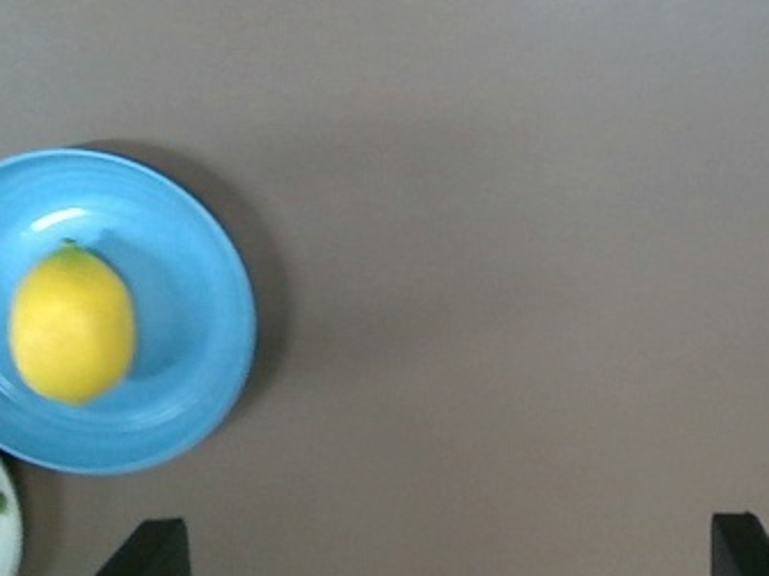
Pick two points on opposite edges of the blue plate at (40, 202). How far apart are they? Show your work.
Actual size: about 19.2 cm
Edge pixels: (81, 152), (81, 472)
Size in pixels = 472 - 152 = 320 px
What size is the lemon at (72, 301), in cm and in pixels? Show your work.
Actual size: about 8.9 cm
Edge pixels: (72, 243), (72, 403)
Size in pixels = 403 - 243 = 160 px
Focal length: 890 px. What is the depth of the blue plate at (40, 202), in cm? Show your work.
Depth = focal length * actual size / size in pixels = 890 * 19.2 / 320 = 53.4 cm
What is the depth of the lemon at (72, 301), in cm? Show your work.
Depth = focal length * actual size / size in pixels = 890 * 8.9 / 160 = 49.5 cm
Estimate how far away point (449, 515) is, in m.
0.58
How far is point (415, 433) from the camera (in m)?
0.57
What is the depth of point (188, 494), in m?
0.57
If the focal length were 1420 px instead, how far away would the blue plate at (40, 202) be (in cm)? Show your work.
Depth = focal length * actual size / size in pixels = 1420 * 19.2 / 320 = 85.2 cm
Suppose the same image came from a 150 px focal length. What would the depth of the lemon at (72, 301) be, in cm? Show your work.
Depth = focal length * actual size / size in pixels = 150 * 8.9 / 160 = 8.3 cm
